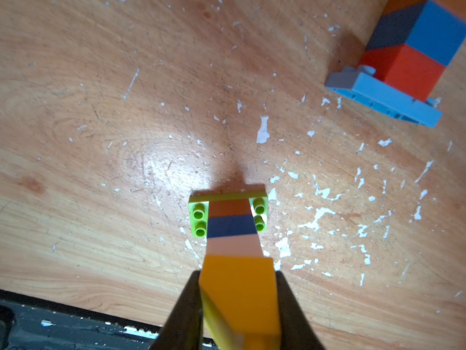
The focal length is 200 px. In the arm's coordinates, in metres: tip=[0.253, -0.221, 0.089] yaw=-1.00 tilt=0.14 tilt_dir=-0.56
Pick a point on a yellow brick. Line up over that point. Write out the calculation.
Yellow brick: at (239, 296)
Where the gripper would land: (228, 234)
Gap right in the picture: about -0.001 m
Gap up in the picture: about 0.015 m (measured parallel to the ground, though from here the point appears below the landing spot)
Picture right, in the arm's axes = (cos(yaw), sin(yaw)) = (cos(-1.00), sin(-1.00)) = (0.540, -0.841)
Picture up, in the arm's axes = (-sin(yaw), cos(yaw)) = (0.841, 0.540)
Move = gap right * picture right + gap up * picture up = -0.001 * (0.540, -0.841) + 0.015 * (0.841, 0.540) = (0.012, 0.009) m
New position = tip + move = (0.253, -0.221) + (0.012, 0.009) = (0.265, -0.212) m
Length of the move = sqrt(0.012^2 + 0.009^2) = 0.015 m
Lined up before the move (within 0.02 m)? 0.015 < 0.02, so yes
